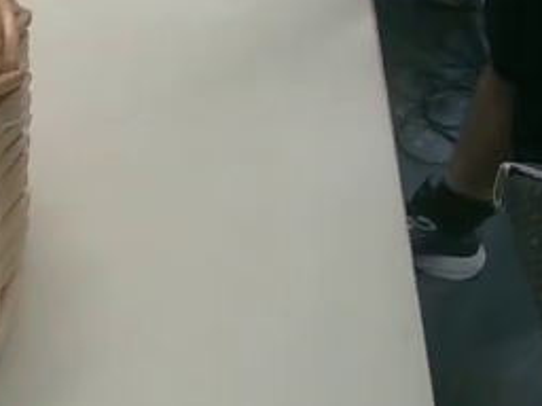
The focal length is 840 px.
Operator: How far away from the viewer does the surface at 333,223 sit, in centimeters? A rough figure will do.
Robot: 34 cm.
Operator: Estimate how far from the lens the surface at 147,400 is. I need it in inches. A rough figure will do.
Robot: 10 in.
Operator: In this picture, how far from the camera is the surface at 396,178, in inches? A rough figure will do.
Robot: 15 in.
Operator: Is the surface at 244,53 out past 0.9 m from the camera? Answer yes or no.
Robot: No.
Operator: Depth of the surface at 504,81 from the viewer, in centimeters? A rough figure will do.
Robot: 83 cm.
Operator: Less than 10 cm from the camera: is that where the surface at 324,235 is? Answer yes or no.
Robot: No.
